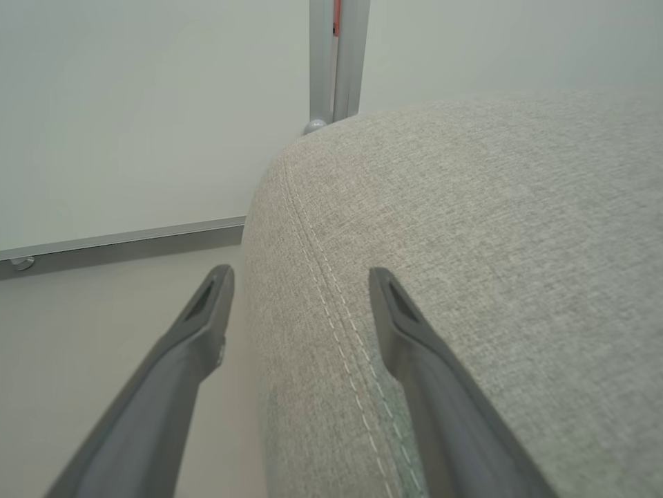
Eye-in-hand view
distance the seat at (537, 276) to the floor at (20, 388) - 637 mm.
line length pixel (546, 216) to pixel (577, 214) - 11 mm.
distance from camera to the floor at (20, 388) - 422 mm.
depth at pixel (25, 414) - 395 mm.
